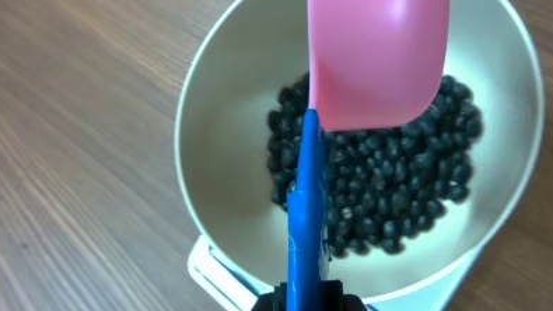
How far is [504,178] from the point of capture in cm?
18.8

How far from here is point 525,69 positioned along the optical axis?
0.173 meters

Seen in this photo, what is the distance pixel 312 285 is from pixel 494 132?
0.175 m

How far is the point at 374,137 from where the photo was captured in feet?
0.780

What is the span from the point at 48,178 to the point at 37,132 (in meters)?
0.052

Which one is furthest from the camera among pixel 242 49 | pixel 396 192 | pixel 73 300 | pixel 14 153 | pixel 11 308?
pixel 14 153

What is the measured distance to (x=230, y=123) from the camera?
0.847 ft

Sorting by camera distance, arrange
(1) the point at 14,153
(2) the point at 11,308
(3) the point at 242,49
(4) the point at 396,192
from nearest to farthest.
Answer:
(4) the point at 396,192
(3) the point at 242,49
(2) the point at 11,308
(1) the point at 14,153

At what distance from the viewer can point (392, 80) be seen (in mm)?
111

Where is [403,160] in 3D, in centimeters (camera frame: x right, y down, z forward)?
(6.6, 0.3, 23.0)

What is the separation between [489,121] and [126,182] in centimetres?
28.1

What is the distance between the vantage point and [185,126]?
0.236 m

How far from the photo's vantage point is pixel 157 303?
33.9cm

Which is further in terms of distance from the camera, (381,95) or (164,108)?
(164,108)

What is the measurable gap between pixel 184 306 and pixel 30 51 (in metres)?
0.317

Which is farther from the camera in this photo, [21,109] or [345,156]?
[21,109]

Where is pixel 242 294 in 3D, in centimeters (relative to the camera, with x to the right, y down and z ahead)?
(-2.1, 8.9, 29.2)

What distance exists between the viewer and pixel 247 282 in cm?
29.2

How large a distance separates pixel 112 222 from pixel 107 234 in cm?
1.1

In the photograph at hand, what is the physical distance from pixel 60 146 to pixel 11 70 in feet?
0.407

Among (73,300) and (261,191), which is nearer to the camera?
(261,191)

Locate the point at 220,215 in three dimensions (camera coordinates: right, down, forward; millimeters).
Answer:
(-27, 29, 229)

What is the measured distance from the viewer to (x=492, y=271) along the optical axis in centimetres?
24.7
